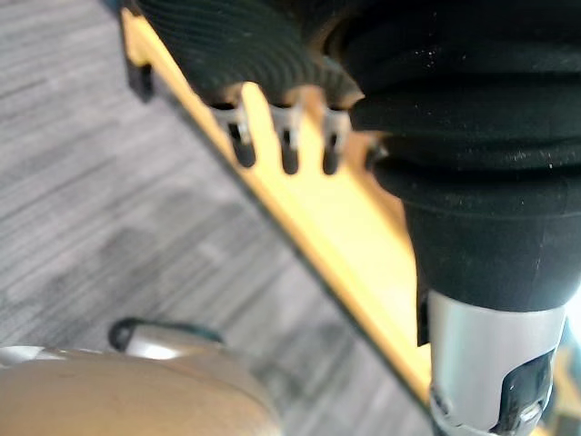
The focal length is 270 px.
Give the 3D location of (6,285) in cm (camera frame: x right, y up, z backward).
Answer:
(-45.4, -10.9, -44.8)

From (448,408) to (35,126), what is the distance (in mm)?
705

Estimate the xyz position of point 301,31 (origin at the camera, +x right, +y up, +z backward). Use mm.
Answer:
(3, 46, -69)

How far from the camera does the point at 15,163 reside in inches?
19.35

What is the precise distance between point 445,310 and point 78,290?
58.8 centimetres

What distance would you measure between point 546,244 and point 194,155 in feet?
2.085

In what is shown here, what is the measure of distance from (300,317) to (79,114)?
0.605 m

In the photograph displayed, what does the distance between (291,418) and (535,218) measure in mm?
650

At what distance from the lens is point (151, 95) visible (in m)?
0.608

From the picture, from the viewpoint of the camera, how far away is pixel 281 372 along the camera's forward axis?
570 millimetres

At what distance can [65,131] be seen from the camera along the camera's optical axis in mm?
532

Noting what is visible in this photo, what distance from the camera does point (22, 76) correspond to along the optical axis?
0.524 m

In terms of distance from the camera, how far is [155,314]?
518 mm

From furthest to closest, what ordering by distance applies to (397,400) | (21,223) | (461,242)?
(397,400) > (21,223) > (461,242)

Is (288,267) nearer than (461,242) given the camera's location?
No

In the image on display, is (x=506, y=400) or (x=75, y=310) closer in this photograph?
(x=506, y=400)

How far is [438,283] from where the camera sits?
7.2 centimetres

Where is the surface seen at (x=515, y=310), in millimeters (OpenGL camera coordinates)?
(52, -21, -62)

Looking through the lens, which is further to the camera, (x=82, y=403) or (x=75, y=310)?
(x=75, y=310)

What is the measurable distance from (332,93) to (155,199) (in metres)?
0.541

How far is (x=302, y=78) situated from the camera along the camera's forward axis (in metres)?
0.096

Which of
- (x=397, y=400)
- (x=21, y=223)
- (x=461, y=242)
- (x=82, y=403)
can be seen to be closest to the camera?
(x=461, y=242)

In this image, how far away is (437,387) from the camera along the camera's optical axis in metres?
0.087
